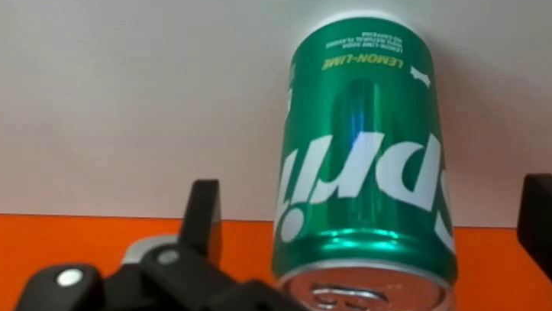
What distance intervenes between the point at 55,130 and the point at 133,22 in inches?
3.78

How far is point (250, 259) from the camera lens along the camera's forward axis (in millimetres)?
344

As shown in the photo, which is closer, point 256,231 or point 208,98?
point 208,98

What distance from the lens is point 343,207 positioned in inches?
6.36

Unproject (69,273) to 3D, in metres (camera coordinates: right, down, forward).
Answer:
(-0.040, 0.023, 0.108)

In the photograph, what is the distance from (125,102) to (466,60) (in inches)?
6.18

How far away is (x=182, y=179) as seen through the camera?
0.32 meters

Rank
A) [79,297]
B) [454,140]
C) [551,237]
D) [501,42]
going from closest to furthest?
[79,297] < [551,237] < [501,42] < [454,140]

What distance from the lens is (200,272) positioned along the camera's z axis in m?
0.11

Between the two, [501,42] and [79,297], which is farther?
[501,42]

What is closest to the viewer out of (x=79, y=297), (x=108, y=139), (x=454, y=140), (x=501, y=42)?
(x=79, y=297)

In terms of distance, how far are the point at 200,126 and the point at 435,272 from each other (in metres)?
0.15

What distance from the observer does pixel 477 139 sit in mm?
268

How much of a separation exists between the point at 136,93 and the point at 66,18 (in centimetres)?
4.8

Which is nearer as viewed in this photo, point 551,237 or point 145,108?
point 551,237

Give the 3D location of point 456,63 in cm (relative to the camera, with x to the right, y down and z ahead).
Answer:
(7.4, -3.8, 23.2)

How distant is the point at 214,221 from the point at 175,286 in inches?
1.24

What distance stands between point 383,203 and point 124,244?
0.23 metres

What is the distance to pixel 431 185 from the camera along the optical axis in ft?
0.57

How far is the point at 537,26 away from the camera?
0.21 m

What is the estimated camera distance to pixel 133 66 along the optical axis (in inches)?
9.81

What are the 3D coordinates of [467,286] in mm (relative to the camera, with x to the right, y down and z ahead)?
(106, 73, 314)

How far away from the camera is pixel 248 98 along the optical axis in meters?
0.26
